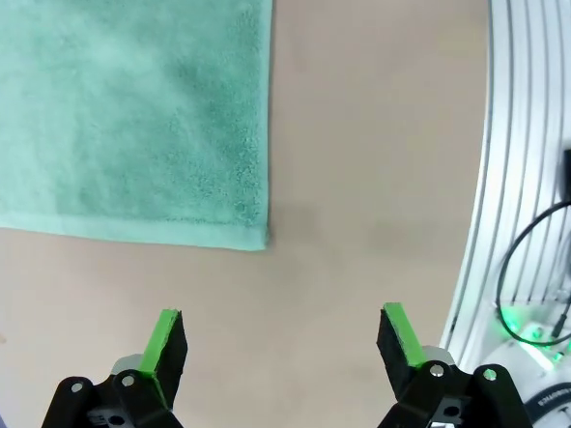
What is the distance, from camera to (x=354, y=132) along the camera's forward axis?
0.790 feet

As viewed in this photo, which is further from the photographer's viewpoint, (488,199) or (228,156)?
(488,199)

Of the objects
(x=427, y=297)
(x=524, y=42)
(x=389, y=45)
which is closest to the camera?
(x=389, y=45)

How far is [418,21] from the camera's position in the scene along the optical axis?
217mm

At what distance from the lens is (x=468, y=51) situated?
0.717ft

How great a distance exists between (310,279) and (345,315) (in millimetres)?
43

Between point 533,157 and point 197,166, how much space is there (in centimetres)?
39.6

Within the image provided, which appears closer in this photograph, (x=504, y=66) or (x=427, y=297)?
(x=427, y=297)

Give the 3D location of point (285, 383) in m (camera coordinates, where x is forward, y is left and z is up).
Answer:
(0.294, 0.000, -0.154)

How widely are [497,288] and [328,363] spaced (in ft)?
0.878

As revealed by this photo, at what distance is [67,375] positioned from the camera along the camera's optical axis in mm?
320

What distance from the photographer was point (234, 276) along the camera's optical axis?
0.893 ft

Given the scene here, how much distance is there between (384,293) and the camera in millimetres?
267

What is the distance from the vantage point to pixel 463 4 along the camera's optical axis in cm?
20.9

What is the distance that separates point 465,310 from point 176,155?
0.401 m

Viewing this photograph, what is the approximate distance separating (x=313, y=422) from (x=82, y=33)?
416mm

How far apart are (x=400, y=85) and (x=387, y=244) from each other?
118 millimetres

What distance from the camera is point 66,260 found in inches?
11.12

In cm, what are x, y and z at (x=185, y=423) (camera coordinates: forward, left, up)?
(32.0, 10.8, -22.5)

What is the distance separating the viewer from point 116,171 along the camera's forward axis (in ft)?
0.847

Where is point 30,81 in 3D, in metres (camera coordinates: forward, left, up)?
(0.244, 0.233, 0.122)

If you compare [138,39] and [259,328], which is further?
[259,328]

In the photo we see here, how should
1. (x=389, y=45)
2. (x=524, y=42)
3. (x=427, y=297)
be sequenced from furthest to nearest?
(x=524, y=42) > (x=427, y=297) > (x=389, y=45)
